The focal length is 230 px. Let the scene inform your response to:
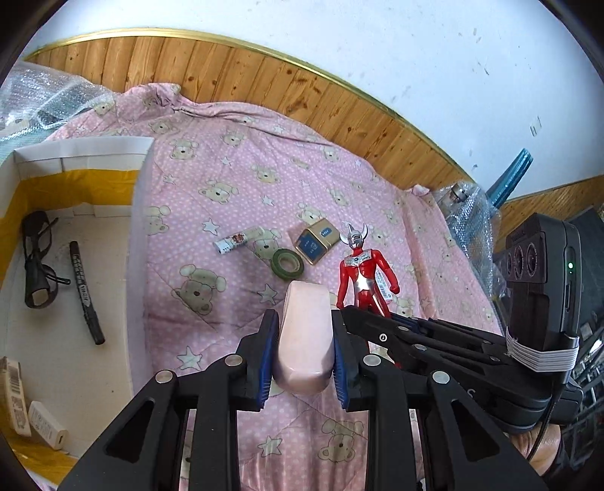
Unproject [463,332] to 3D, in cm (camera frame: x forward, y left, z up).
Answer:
(13.4, -11.8, -5.6)

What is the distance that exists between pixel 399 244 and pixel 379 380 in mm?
517

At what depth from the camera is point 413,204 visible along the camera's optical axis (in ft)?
2.434

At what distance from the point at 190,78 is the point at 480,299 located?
1.081 m

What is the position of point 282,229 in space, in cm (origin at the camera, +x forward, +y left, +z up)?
(37.8, 3.2, 4.4)

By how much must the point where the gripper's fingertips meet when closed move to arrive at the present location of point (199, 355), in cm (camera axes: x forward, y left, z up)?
(7.6, 10.6, -6.8)

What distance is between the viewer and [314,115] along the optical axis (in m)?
0.560

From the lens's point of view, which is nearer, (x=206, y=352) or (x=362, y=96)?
(x=206, y=352)

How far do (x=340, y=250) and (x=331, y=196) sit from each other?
16.4 cm

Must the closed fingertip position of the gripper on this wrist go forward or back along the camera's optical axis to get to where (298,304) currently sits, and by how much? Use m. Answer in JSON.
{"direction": "back", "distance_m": 0.026}

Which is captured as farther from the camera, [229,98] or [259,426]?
[229,98]

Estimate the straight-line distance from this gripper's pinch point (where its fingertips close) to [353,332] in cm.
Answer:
4.3

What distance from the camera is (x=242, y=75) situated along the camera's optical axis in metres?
0.439

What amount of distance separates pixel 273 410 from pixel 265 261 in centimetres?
19.6

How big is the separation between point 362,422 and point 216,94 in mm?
737

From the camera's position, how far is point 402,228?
60.0 centimetres

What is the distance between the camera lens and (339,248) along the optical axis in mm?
414

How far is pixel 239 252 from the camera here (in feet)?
1.019

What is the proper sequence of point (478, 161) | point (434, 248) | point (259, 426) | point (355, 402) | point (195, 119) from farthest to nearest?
1. point (478, 161)
2. point (434, 248)
3. point (195, 119)
4. point (259, 426)
5. point (355, 402)

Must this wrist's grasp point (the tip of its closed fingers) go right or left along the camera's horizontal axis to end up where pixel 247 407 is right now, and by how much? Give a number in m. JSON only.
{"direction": "left", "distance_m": 0.018}

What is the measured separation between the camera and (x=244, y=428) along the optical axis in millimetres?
178

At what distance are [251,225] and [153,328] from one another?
211 mm

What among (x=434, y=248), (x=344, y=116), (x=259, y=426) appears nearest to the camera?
(x=259, y=426)

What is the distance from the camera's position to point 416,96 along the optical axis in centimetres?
51.6

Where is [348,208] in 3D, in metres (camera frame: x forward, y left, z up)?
(0.519, -0.107, 0.110)

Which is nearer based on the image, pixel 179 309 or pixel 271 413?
pixel 271 413

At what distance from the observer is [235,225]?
337 mm
